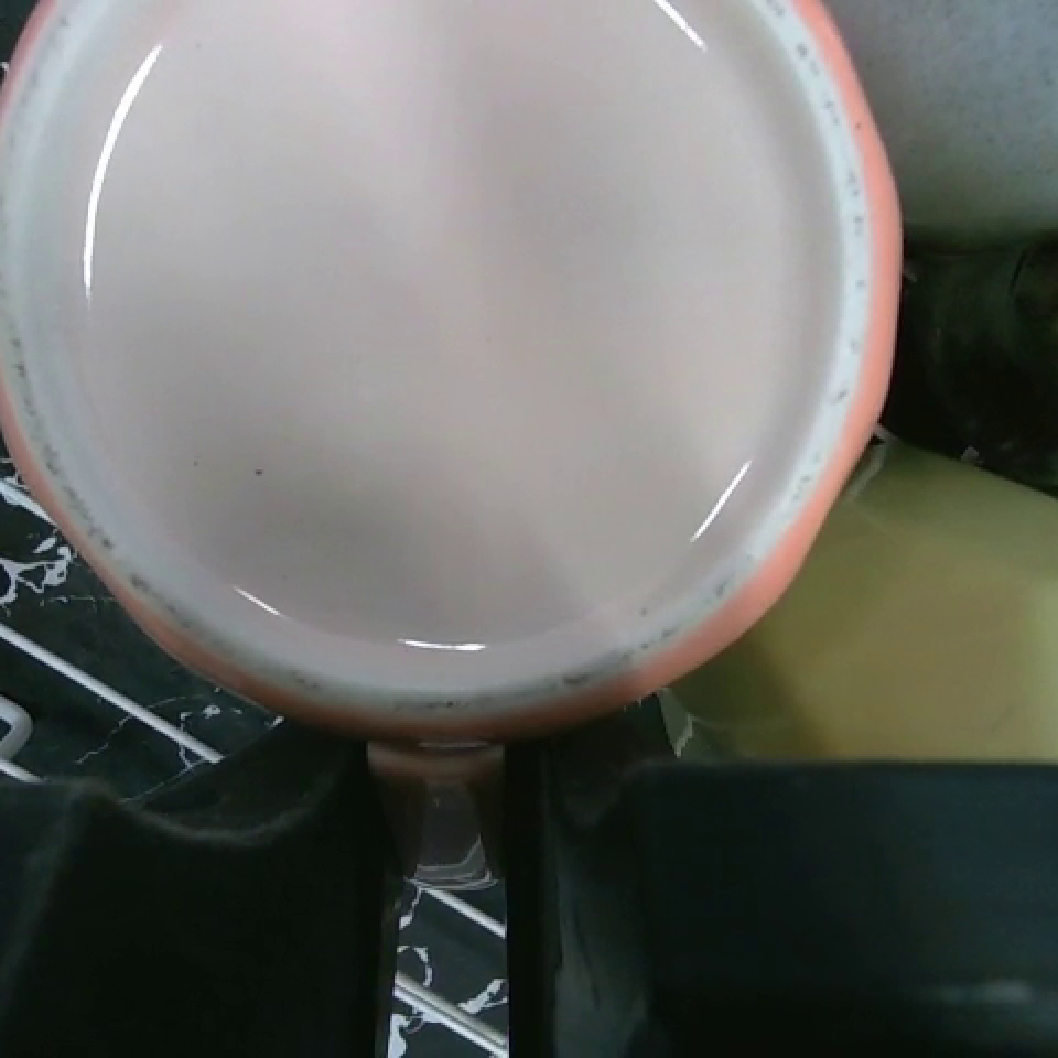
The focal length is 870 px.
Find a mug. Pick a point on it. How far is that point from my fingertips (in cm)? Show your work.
Where the fingertips would meet: at (465, 635), depth: about 14.9 cm
Mug: at (439, 340), depth: about 7.0 cm
Forward = object depth - fingertip depth = 7.0 - 14.9 = -7.9 cm
Right of the fingertips: about 0.2 cm
Down from the fingertips: about -3.3 cm
Total distance = sqrt(forward^2 + right^2 + down^2) = sqrt((-7.9)^2 + 0.2^2 + (-3.3)^2) = 8.6 cm
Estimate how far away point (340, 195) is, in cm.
6.9
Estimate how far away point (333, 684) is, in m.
0.074
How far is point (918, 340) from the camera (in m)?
0.147
